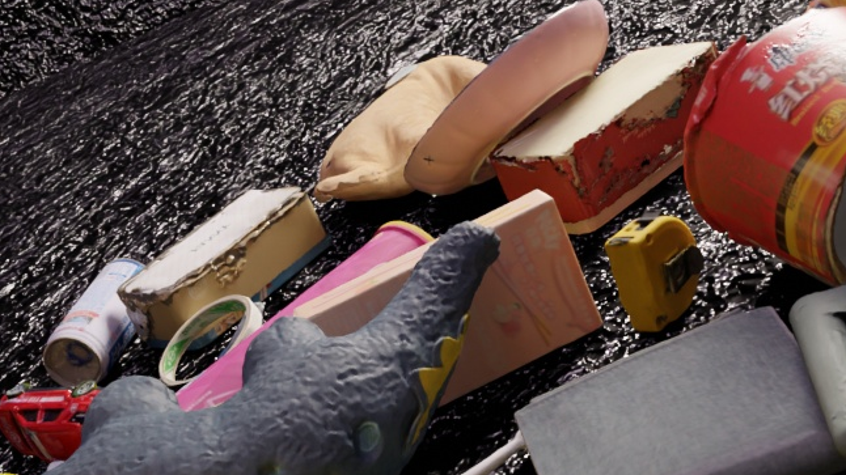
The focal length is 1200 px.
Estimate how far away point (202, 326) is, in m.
0.859
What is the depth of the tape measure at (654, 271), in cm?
65.1
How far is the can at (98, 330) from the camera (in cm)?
98.4
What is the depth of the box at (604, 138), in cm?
84.0
